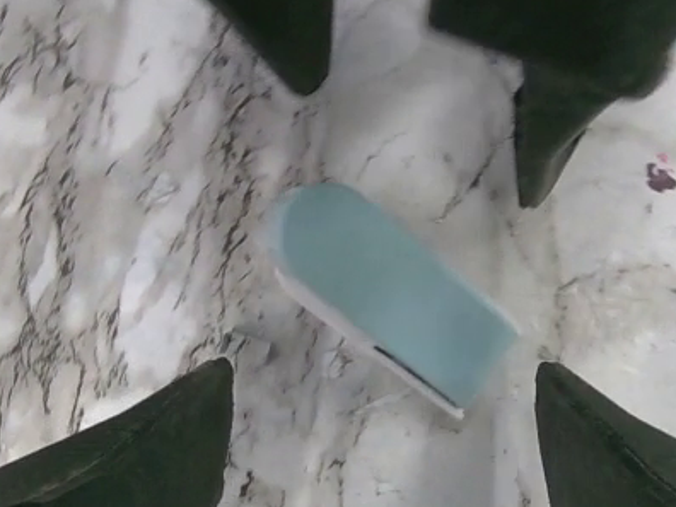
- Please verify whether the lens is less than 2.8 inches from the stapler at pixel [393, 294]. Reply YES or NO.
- NO
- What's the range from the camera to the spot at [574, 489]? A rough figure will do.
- about 4 inches
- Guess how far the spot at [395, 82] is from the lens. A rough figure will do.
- about 8 inches
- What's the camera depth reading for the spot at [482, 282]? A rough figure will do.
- about 7 inches
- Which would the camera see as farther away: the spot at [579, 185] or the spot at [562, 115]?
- the spot at [579, 185]
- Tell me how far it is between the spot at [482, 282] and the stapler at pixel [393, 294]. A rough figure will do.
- about 2 inches
